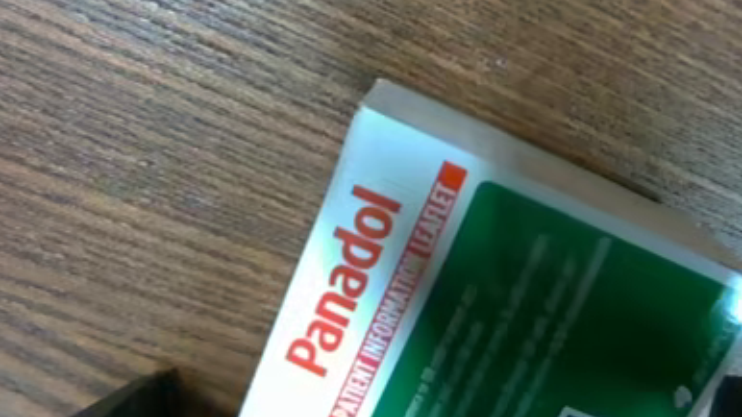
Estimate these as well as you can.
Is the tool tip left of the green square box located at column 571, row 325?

Yes

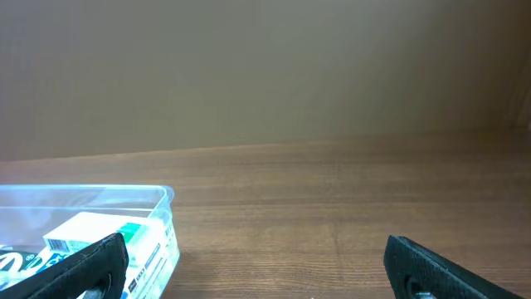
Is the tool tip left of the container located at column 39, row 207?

No

